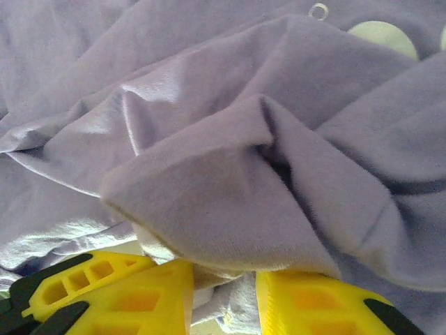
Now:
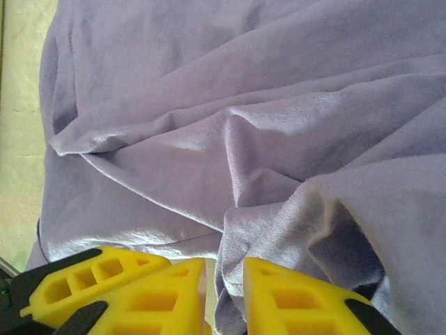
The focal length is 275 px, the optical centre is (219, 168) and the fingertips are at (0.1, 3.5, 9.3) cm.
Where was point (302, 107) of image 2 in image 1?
[173, 71]
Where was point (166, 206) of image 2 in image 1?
[88, 192]
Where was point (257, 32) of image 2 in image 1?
[138, 5]
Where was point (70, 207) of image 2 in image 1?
[11, 208]
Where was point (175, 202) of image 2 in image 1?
[96, 187]
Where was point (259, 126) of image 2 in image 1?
[147, 98]
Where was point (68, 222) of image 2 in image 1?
[10, 223]
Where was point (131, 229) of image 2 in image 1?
[65, 221]
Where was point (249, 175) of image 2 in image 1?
[148, 148]
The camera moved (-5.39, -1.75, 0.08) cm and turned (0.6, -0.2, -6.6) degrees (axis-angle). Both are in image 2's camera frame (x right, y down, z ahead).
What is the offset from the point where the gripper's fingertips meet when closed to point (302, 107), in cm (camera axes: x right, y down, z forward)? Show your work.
In image 1: (173, 71)
Lens distortion: small
Corrected for the turn = (173, 71) rotated by (-0.6, 0.2, 6.6) degrees = (185, 70)
Shift in x = 185 - 302 = -117 px
Pixels from centre = 185 - 219 = -34 px
Depth = (focal length * move right - pixels from centre * move ahead) / shift = (275 * (-5.39) - (-34) * 0.08) / (-117) = (-1482.25 - (-2.72)) / (-117) = -1479.53 / (-117) = 12.6 cm
Right of the camera = (x - centre x) * depth / focal length = (302 - 219) * 12.6 / 275 = 3.8 cm
Down from the camera = (y - centre y) * depth / focal length = (107 - 168) * 12.6 / 275 = -2.8 cm
From the fingertips = (right, down, depth) - fingertips = (3.8, -2.8, 12.6) - (0.1, 3.5, 9.3) = (3.7, -6.3, 3.3) cm
Would closing now pinch that exact spot? no
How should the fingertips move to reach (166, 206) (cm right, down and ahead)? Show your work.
In image 1: (88, 192)
Lens distortion: small
Corrected for the turn = (88, 192) rotated by (-0.6, 0.2, 6.6) degrees = (87, 180)
Shift in x = 87 - 166 = -79 px
Pixels from centre = 87 - 219 = -132 px
Depth = (focal length * move right - pixels from centre * move ahead) / shift = (275 * (-5.39) - (-132) * 0.08) / (-79) = (-1482.25 - (-10.56)) / (-79) = -1471.69 / (-79) = 18.6 cm
Right of the camera = (x - centre x) * depth / focal length = (166 - 219) * 18.6 / 275 = -3.6 cm
Down from the camera = (y - centre y) * depth / focal length = (206 - 168) * 18.6 / 275 = 2.6 cm
From the fingertips = (right, down, depth) - fingertips = (-3.6, 2.6, 18.6) - (0.1, 3.5, 9.3) = (-3.7, -0.9, 9.3) cm
Would closing now pinch that exact spot? no
